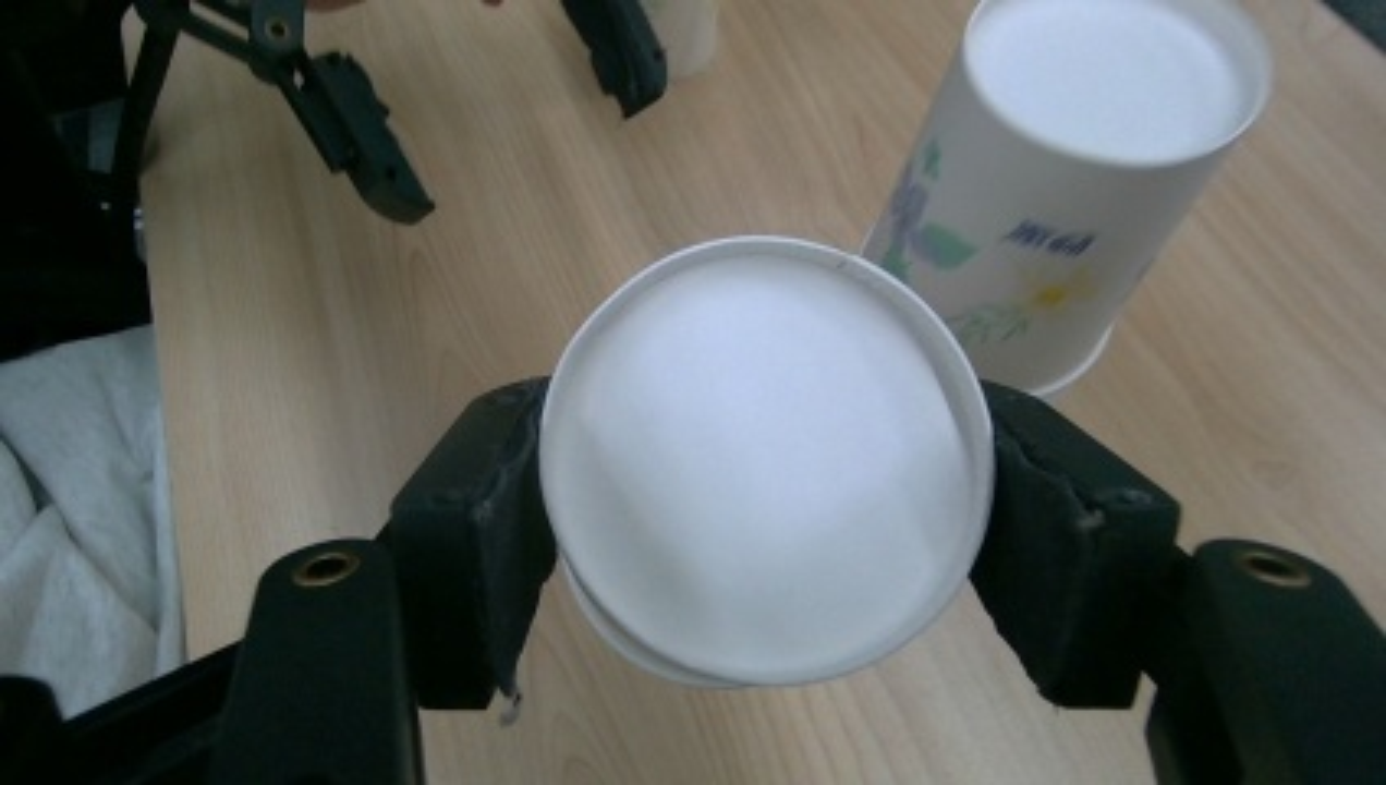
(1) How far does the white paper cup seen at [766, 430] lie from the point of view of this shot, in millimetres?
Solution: Roughly 87 mm.
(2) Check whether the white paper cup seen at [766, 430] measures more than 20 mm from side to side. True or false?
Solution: True.
